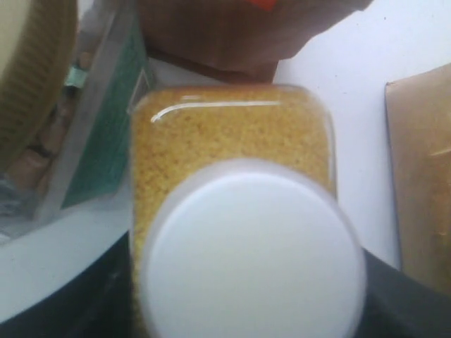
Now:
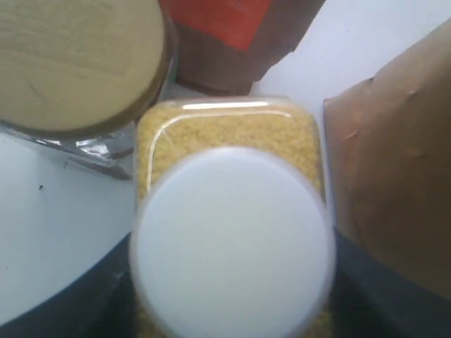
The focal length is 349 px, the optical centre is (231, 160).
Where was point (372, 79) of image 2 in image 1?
out of view
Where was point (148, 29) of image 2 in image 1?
out of view
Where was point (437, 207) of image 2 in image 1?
out of view
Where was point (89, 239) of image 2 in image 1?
[31, 292]
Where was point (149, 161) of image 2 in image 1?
moved
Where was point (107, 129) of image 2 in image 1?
out of view
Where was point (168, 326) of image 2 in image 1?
on the gripper
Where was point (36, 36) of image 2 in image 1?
out of view
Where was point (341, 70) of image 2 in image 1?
[417, 35]
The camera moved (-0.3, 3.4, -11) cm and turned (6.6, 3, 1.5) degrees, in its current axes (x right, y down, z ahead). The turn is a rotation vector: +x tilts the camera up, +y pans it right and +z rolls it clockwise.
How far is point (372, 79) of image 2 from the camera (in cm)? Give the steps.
Same point in image 1: out of view, so can't triangulate
Depth ~ 28.7 cm
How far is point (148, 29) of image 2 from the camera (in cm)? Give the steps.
Same point in image 1: out of view, so can't triangulate
Depth ~ 16.3 cm
